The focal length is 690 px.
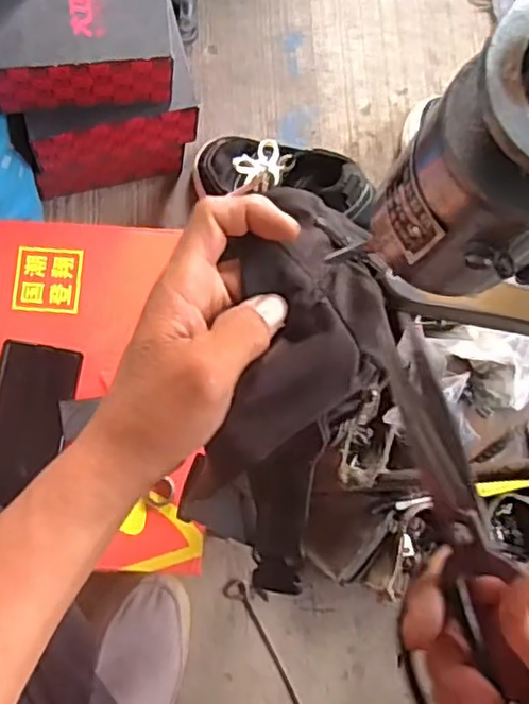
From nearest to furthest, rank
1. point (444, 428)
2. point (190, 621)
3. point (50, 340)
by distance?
point (444, 428), point (50, 340), point (190, 621)

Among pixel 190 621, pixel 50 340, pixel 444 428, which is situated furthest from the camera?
pixel 190 621

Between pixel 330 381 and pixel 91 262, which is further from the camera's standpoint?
pixel 91 262

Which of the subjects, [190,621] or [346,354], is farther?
[190,621]

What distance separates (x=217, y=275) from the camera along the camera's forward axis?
34.4 centimetres

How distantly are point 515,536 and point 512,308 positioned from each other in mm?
436

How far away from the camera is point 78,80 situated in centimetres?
58.6

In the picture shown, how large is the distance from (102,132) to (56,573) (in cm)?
46.4

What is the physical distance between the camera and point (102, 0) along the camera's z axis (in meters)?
0.568

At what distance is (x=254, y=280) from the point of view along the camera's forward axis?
0.349m

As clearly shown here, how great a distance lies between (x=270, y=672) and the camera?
2.411ft

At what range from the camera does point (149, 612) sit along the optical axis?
26.97 inches

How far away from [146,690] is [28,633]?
388 mm

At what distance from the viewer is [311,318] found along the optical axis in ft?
1.143

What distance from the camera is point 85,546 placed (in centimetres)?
32.2

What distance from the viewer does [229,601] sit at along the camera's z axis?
2.410 feet

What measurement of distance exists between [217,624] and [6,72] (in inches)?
22.38

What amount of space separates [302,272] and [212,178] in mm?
442

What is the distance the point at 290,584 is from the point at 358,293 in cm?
34.6

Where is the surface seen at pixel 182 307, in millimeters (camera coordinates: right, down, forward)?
(-40, -22, 324)

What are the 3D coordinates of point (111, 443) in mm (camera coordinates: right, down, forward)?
(-72, 41, 317)

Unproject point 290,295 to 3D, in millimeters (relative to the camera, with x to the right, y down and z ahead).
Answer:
(11, -29, 350)
